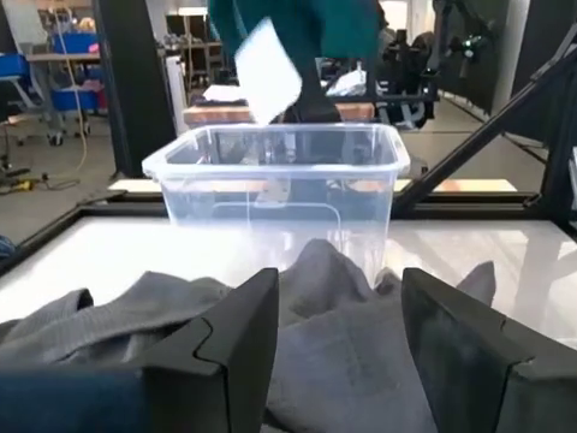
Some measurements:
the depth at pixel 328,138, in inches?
19.8 in
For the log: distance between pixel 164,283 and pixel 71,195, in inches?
133.7 in
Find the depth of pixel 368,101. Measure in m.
1.702 m
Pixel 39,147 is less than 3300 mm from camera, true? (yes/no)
no
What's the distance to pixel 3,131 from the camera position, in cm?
478.2 cm
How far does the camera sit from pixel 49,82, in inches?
183.0 in
